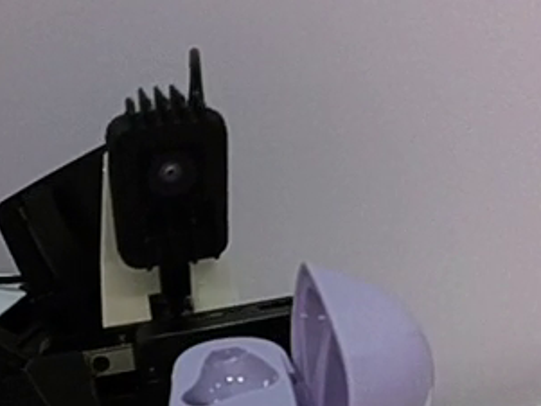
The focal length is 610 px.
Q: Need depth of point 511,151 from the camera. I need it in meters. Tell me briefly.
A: Along the camera's viewing axis, point 511,151 is 0.647 m out.
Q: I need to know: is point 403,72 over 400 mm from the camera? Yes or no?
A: yes
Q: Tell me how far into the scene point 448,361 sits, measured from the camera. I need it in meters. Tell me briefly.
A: Seen from the camera, point 448,361 lies at a depth of 0.722 m.
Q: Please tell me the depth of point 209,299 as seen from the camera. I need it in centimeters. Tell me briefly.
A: The z-distance from the camera to point 209,299 is 22.3 cm.
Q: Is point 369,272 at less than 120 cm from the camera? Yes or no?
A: yes
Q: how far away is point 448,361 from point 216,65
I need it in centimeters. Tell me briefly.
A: The vector from point 216,65 to point 448,361 has a length of 45.1 cm.
